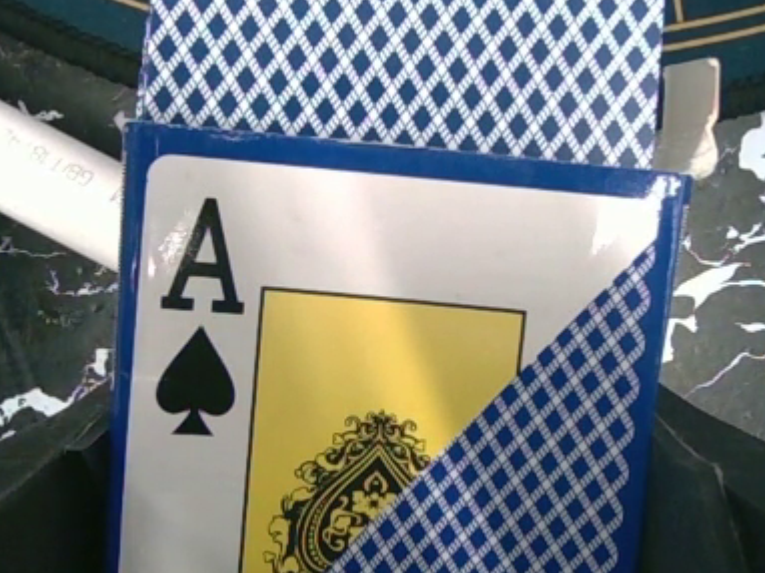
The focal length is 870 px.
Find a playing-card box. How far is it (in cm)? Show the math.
Location: (393, 309)
Opposite edges: (117, 419), (645, 444)
Apparent size = √((645 − 117)² + (444 − 419)²) = 529 px
Physical size ≈ 6.1 cm
Distance from the camera = focal length × physical size / apparent size = 870 × 6.1 / 529 = 10.0 cm
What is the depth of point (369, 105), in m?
0.102
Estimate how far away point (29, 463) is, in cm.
9.0
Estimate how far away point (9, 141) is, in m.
0.212
